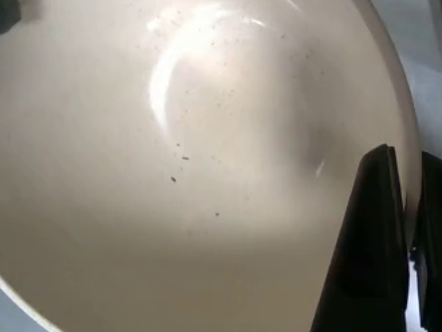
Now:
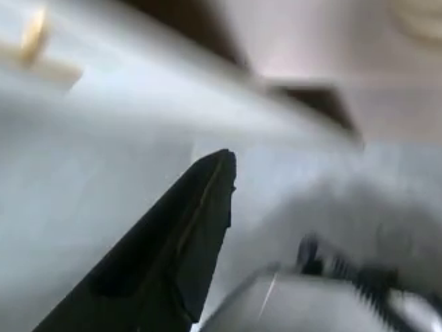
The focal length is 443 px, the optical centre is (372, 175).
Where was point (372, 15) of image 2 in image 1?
out of view
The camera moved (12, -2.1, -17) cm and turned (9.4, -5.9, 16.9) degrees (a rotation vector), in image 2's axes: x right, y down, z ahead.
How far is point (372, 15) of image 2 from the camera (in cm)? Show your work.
Same point in image 1: out of view, so can't triangulate
Depth ≈ 39.0 cm
